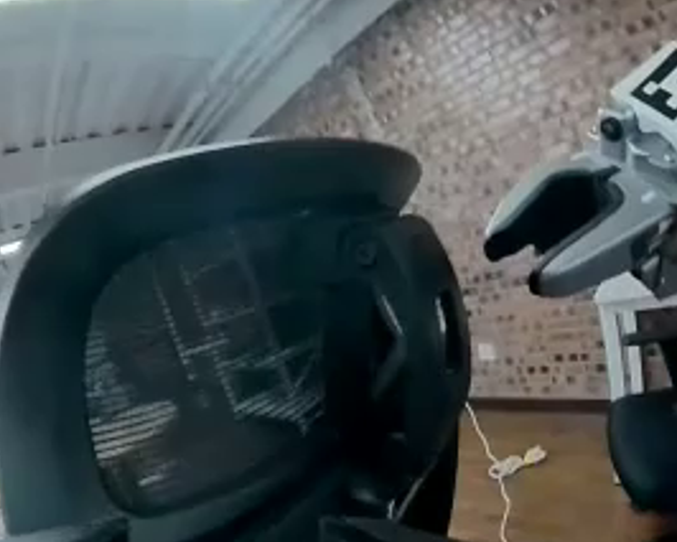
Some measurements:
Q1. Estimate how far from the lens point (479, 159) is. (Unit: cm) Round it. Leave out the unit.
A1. 208

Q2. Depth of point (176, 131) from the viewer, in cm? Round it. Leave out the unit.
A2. 299

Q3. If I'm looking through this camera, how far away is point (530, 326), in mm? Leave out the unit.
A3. 2108

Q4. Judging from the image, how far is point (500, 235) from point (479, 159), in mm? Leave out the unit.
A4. 1981

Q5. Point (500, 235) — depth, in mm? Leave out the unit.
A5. 295

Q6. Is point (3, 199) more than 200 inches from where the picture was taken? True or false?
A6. False

